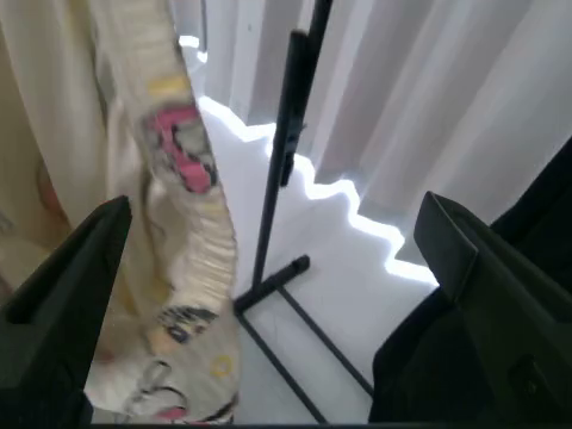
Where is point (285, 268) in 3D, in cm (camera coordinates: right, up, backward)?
(-0.5, -15.8, -113.5)

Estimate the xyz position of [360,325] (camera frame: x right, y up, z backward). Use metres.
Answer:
(0.203, -0.309, -1.091)

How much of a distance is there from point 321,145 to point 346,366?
28.99 inches

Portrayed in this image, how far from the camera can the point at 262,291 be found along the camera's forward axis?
1.08 metres

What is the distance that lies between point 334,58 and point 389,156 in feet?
1.16

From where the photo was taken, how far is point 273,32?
138.3 cm

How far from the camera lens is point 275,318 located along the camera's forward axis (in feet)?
3.52

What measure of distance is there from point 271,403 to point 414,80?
0.94 m

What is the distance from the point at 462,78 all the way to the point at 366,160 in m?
0.42

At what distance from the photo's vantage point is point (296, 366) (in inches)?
39.53

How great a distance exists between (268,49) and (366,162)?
556 millimetres

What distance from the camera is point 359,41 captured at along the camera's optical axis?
1110 millimetres

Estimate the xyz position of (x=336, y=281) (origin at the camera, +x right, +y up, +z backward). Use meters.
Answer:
(0.146, -0.199, -1.162)

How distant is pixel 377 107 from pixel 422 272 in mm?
522

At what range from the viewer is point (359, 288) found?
3.792ft

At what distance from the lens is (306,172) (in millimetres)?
1400

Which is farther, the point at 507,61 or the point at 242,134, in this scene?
the point at 242,134

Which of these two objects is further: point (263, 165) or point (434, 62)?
point (263, 165)

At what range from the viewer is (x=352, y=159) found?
138.0cm

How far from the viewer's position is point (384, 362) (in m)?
0.62

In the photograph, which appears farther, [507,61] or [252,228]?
[252,228]
